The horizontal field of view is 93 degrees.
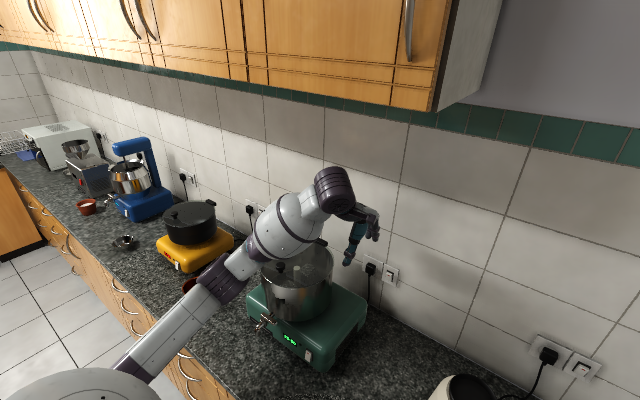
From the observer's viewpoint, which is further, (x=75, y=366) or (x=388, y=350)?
(x=75, y=366)

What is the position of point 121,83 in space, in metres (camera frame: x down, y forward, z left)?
(-0.719, 1.887, 1.225)

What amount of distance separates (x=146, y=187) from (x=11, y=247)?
1986mm

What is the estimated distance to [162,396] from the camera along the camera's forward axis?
1.738 meters

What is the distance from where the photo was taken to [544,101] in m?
0.668

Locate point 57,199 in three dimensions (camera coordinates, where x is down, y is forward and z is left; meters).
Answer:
(-0.003, 1.959, 1.682)

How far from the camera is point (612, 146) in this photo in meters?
0.627

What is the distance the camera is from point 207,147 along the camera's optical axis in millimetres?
1569

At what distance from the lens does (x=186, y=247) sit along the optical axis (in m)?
1.406

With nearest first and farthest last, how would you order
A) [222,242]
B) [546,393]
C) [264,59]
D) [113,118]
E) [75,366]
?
[264,59] < [546,393] < [222,242] < [75,366] < [113,118]

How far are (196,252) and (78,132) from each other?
1797 millimetres

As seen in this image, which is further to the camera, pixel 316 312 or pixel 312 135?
pixel 312 135

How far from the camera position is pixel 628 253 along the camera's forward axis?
0.680m

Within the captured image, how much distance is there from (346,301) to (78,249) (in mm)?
1780

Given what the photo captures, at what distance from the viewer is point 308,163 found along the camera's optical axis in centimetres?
117.4

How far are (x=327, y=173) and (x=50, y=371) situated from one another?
230.6 cm

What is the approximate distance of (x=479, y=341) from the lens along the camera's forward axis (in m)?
1.010

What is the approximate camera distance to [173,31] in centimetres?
85.4

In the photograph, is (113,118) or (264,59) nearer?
(264,59)

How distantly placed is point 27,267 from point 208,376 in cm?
256.0

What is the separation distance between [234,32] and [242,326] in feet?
3.227

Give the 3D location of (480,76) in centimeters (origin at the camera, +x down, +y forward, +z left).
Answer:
(-28.3, 70.0, -36.8)

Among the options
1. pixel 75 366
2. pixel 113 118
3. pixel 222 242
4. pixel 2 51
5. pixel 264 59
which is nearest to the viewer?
pixel 264 59
